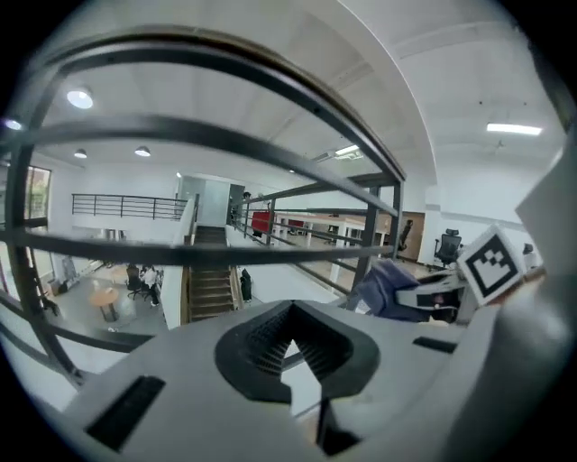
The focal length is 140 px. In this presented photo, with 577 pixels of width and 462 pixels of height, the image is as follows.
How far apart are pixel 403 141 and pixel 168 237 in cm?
868.2

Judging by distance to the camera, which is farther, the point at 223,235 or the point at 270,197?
the point at 223,235

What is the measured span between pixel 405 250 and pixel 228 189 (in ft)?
28.200

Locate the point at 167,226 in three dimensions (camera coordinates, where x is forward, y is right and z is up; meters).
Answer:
(4.408, -5.061, 0.204)

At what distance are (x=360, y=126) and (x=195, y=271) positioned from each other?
4956 millimetres

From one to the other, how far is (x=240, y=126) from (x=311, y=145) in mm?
2623

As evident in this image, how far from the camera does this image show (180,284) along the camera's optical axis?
102.98 inches

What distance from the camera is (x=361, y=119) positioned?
30.7 cm

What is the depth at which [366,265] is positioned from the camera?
742mm

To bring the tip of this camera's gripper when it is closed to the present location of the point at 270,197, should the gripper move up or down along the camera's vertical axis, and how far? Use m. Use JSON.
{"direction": "up", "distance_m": 0.552}

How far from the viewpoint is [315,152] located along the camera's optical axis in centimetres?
481.5

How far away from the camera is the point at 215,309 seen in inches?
126.67

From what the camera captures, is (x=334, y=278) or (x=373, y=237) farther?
(x=334, y=278)

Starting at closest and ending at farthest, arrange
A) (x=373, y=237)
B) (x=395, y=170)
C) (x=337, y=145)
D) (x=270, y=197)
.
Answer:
(x=395, y=170) < (x=373, y=237) < (x=270, y=197) < (x=337, y=145)

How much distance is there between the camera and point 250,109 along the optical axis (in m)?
3.034

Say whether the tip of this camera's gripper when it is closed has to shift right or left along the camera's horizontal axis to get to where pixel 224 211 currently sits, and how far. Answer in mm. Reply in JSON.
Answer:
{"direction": "left", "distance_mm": 3814}

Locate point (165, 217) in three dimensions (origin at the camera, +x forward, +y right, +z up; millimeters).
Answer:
(4523, -5326, 594)

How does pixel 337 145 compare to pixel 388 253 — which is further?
pixel 337 145

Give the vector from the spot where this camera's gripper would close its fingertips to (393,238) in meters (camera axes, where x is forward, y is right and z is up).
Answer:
(0.516, 0.533, 0.018)

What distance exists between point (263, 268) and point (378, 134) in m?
4.229

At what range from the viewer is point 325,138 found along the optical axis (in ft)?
12.495

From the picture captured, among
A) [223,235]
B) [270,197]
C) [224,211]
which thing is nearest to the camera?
[270,197]

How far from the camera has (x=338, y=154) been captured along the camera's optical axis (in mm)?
3721

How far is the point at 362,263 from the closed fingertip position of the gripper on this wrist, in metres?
0.780

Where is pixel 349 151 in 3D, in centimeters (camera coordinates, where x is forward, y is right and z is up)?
(339.9, 165.2, 231.8)

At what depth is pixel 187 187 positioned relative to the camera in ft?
19.600

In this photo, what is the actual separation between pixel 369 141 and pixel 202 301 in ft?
14.969
